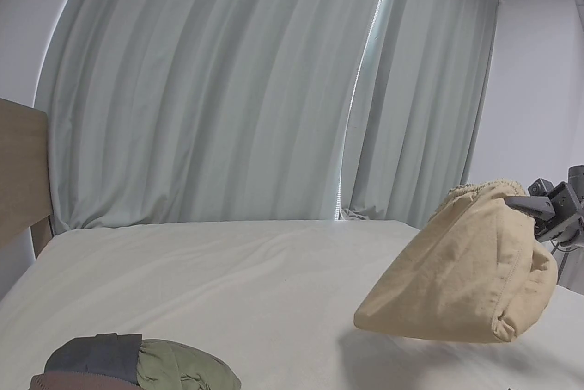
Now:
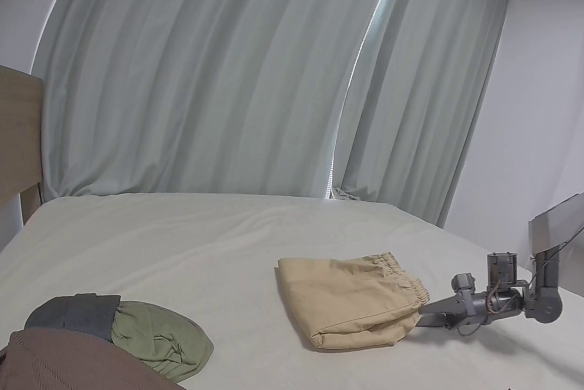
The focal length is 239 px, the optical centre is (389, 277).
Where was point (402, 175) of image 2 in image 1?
[408, 191]
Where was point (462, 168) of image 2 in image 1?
[467, 179]
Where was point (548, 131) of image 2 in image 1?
[549, 135]
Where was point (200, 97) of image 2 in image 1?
[206, 127]
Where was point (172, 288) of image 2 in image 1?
[193, 323]
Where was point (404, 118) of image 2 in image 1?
[407, 135]
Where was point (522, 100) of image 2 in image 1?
[521, 106]
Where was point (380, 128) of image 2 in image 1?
[384, 146]
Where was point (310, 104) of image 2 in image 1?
[314, 128]
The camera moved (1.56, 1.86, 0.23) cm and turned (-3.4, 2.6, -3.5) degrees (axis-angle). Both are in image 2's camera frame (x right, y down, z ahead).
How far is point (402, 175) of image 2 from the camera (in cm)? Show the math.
In image 1: (408, 191)
Lens distortion: small
With the camera's turn undone = (408, 191) rotated by (3.4, -2.6, 3.5) degrees = (403, 176)
Shift in x = 403 - 402 = 1 px, too small to triangulate
Estimated depth ≈ 173.0 cm
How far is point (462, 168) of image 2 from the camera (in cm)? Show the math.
In image 1: (467, 179)
Lens distortion: too large to triangulate
Estimated depth ≈ 210.3 cm
